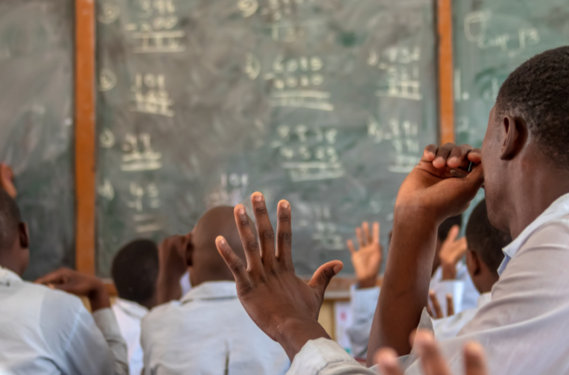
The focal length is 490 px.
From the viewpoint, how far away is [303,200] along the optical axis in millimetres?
3065

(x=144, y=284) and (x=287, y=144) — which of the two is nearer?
(x=144, y=284)

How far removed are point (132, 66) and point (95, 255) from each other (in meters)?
1.23

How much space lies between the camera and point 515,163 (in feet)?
2.83

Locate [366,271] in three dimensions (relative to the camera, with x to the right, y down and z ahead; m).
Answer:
(0.37, 0.38, 2.22)

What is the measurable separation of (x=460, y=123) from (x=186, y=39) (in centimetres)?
182

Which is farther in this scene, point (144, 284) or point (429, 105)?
point (429, 105)

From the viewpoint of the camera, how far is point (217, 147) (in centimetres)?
311

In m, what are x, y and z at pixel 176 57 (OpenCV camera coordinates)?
(-0.70, -0.84, 3.18)

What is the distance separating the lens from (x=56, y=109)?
3.16m

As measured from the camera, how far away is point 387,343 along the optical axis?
3.24 feet

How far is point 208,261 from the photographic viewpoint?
1652 millimetres

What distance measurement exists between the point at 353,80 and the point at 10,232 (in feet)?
7.01

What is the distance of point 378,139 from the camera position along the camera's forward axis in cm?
307

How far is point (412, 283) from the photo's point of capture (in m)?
1.03

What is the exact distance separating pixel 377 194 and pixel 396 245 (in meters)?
2.01

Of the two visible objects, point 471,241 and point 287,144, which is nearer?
point 471,241

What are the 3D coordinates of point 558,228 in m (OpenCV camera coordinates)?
(0.39, 0.06, 0.70)

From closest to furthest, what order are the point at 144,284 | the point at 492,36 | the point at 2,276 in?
1. the point at 2,276
2. the point at 144,284
3. the point at 492,36

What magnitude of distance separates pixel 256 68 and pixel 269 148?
20.5 inches

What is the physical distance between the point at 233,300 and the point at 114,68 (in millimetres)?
2185

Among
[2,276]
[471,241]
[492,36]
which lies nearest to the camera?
[2,276]

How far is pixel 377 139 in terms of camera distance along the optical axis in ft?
10.1
